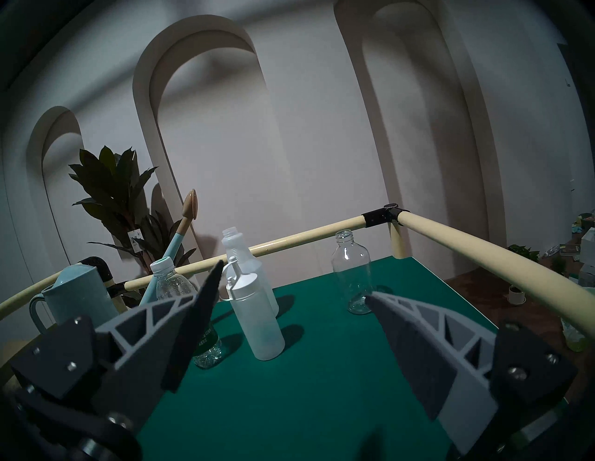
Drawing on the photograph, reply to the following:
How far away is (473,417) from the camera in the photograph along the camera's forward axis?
47 mm

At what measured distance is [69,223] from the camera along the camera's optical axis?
5.154 feet

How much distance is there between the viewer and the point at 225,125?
4.658 ft

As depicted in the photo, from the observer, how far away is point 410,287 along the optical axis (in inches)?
15.21

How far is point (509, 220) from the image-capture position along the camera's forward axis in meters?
1.291

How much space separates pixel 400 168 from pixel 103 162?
68.28 inches

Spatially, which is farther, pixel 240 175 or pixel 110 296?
pixel 240 175

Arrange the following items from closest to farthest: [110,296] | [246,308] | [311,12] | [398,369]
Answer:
[398,369] → [246,308] → [110,296] → [311,12]

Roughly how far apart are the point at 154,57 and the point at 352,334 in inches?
74.43

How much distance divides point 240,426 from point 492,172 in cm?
184.5

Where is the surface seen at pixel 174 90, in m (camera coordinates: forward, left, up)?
(1.375, 0.802, 0.940)

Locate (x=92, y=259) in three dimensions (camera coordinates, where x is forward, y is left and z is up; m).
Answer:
(0.525, 0.536, -0.077)

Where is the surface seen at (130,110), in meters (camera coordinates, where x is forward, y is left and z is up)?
(1.218, 1.002, 0.738)

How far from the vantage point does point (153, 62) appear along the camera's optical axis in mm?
1282

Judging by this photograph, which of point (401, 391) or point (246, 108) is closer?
point (401, 391)

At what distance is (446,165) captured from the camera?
1.439 meters

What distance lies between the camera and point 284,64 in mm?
1175

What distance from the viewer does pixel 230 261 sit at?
0.309 m

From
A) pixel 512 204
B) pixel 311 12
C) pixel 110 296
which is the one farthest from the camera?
pixel 512 204

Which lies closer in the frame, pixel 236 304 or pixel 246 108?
pixel 236 304

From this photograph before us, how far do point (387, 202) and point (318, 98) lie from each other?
71.1cm

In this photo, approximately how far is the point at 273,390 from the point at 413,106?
170.5 centimetres

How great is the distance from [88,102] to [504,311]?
2918mm
